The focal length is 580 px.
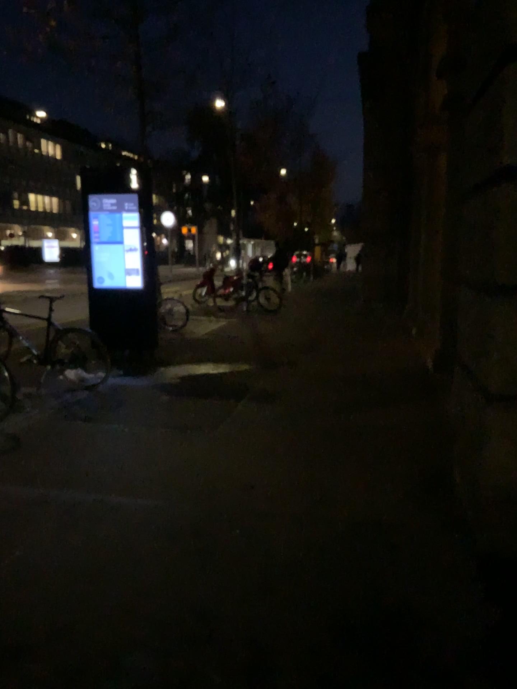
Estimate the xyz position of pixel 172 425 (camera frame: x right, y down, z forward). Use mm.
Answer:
(-701, 728, 4758)

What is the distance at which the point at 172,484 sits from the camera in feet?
11.8

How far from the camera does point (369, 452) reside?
4.17 metres

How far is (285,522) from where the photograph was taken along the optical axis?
311 centimetres

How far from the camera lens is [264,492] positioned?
11.5 feet

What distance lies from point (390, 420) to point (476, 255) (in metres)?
2.07

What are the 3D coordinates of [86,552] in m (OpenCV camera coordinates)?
(-0.82, 1.03, 2.76)

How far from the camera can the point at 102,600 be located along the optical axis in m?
2.39

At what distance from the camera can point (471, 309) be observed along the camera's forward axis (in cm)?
312

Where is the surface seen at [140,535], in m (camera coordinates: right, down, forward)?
(-0.59, 1.01, 2.92)

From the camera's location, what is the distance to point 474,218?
9.85 feet

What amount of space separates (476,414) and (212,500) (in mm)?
1545

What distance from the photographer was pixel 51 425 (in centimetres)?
468

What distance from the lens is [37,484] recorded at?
354cm
